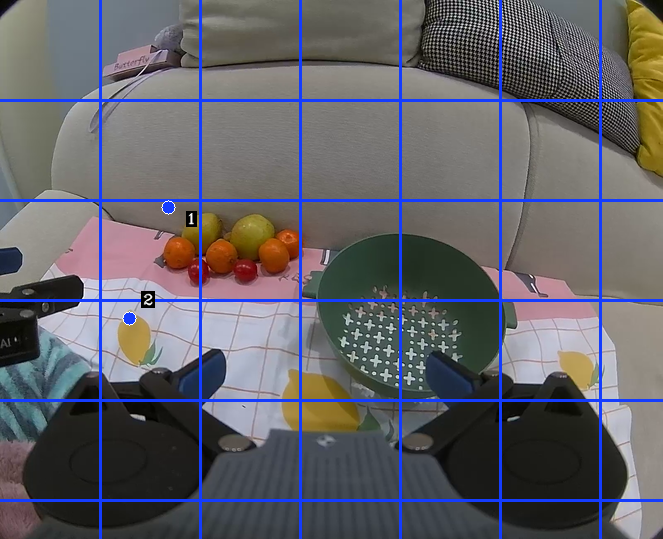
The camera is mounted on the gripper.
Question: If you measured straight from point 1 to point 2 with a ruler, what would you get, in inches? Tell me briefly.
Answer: Estimated: 8.5 inches.

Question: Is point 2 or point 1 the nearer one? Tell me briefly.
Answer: Closer: point 2

